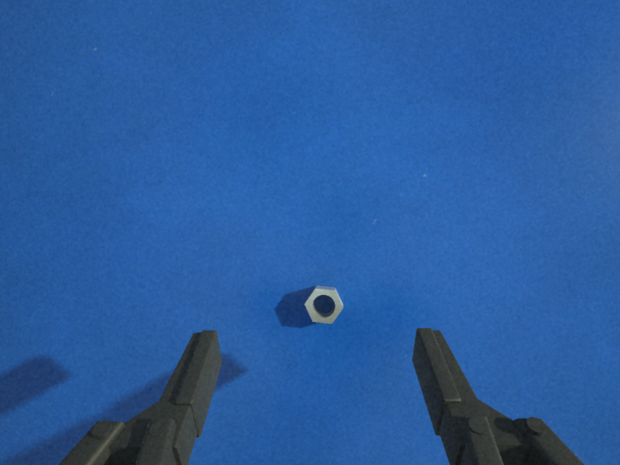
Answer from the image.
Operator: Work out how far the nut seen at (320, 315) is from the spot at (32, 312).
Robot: 15.4 centimetres
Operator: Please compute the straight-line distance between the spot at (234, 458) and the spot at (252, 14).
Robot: 22.4 centimetres
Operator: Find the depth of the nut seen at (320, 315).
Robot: 18.0 centimetres
